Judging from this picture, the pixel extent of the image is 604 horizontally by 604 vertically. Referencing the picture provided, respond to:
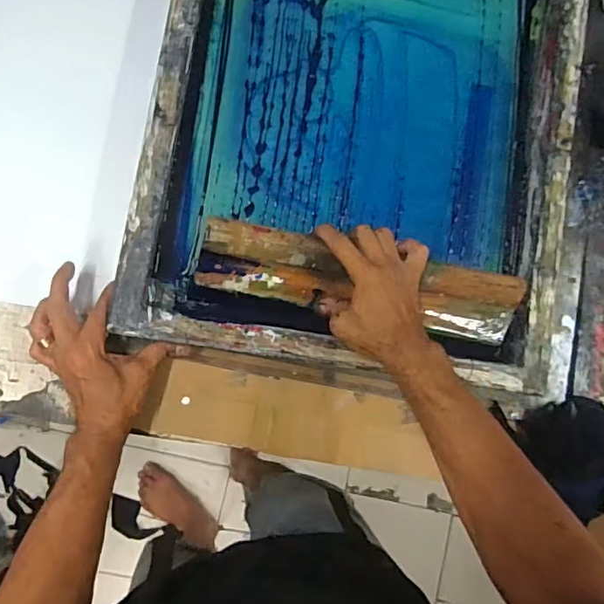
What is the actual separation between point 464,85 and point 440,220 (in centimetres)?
16.0

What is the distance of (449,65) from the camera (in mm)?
603

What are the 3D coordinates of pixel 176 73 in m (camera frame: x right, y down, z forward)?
(-0.125, -0.227, 0.501)

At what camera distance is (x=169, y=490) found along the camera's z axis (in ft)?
4.15

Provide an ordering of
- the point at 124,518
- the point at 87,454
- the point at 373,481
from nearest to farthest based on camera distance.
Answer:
the point at 87,454, the point at 124,518, the point at 373,481

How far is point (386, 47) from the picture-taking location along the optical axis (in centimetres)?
58.6

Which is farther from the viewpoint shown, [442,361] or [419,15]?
[419,15]

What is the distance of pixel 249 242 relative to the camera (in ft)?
1.65

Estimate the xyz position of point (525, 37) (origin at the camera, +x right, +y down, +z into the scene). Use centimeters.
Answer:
(26.4, -31.6, 62.4)

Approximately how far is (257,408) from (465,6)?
517 mm

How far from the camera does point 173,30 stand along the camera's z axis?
19.73 inches

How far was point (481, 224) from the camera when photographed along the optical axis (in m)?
0.61

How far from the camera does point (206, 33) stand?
54.4 cm

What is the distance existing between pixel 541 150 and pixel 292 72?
0.29 metres

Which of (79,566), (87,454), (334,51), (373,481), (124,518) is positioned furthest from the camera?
(373,481)

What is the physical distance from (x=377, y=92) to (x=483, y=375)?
32.8 cm

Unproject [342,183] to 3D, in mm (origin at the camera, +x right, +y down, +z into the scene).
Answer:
(44, -132, 577)

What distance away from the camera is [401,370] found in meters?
0.47

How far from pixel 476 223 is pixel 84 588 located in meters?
0.52

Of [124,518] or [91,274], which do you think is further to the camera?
[124,518]

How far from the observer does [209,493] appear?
128.9 cm

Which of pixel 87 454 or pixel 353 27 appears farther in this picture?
pixel 353 27

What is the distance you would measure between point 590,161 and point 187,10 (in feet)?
1.63
